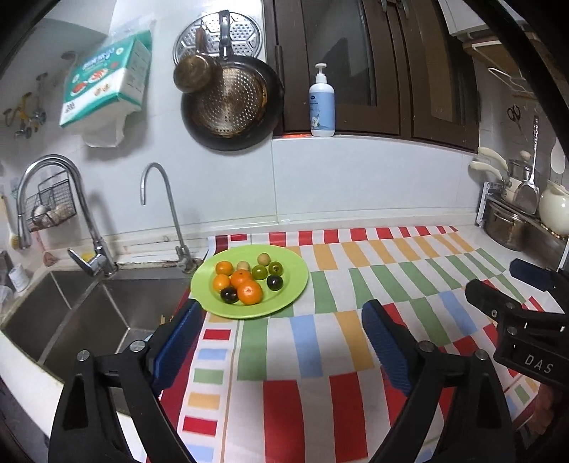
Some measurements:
[request] Identify the one closer to the camera: pixel (199,352) or the green plate @ (288,297).
[reply] pixel (199,352)
[request] Identify the one closer to the camera: pixel (278,365) or pixel (254,104).
[reply] pixel (278,365)
[request] Identify the one closer to the camera: pixel (266,403) or pixel (136,120).
[reply] pixel (266,403)
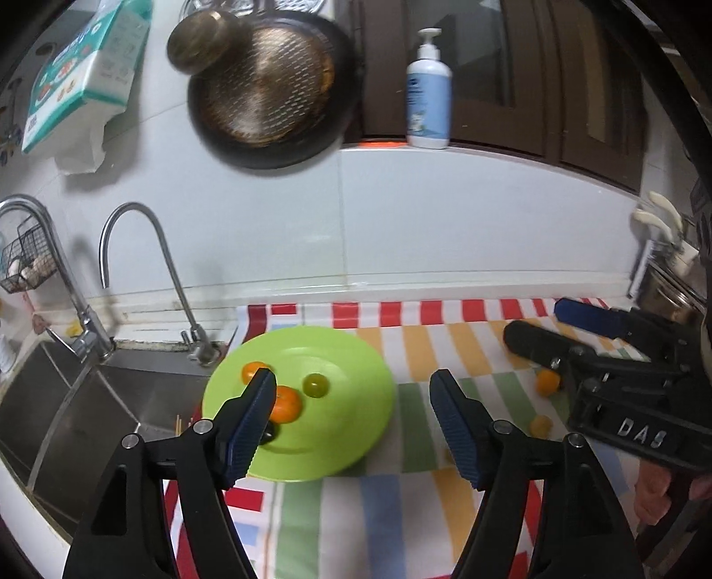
[request] Identify the one closer to the camera: the pump bottle @ (427,93) or the yellow fruit @ (541,426).
[reply] yellow fruit
[request] Identify the one closer to the camera: the dark pan @ (272,85) or pixel (397,139).
[reply] dark pan @ (272,85)
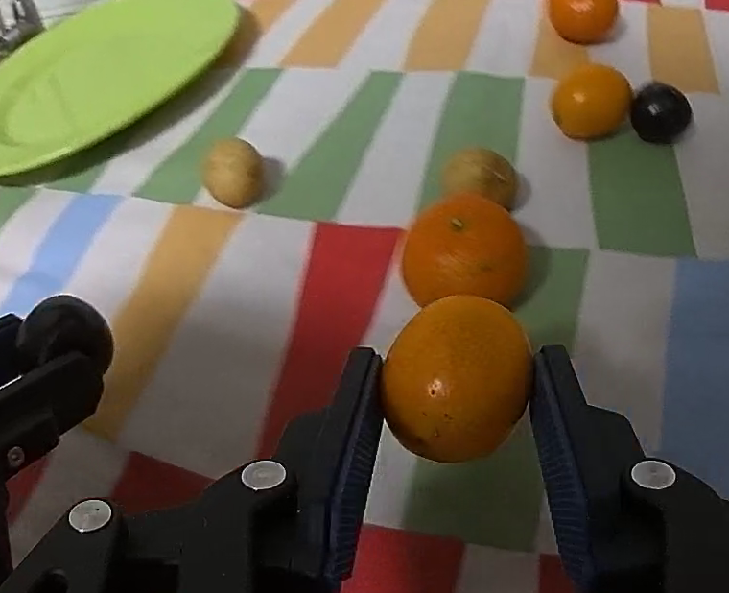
[request] Identify the one closer to the camera: pixel (91,445) or pixel (263,268).
[reply] pixel (91,445)
[request] Identify the one closer to the camera: pixel (262,389) or pixel (383,86).
[reply] pixel (262,389)
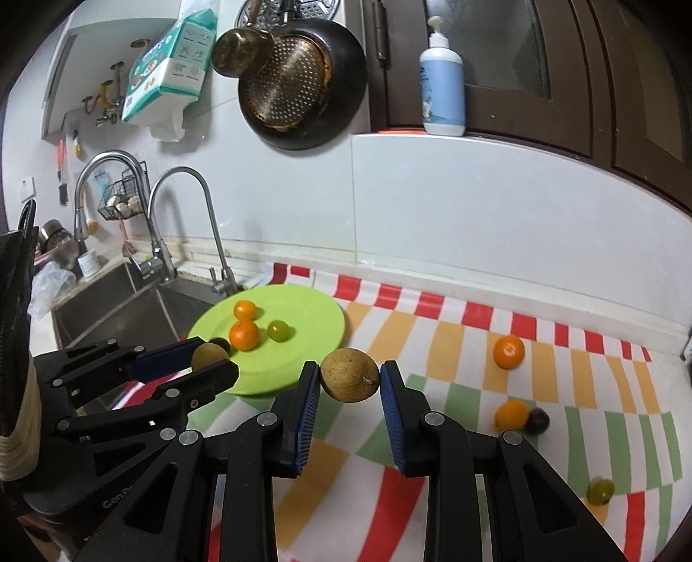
[request] Identify the one closer to the camera: pixel (237,290) or the striped bench @ (454,346).
[reply] striped bench @ (454,346)
[request] Identify the one closer to the camera: pixel (525,110) or pixel (152,342).
[reply] pixel (525,110)
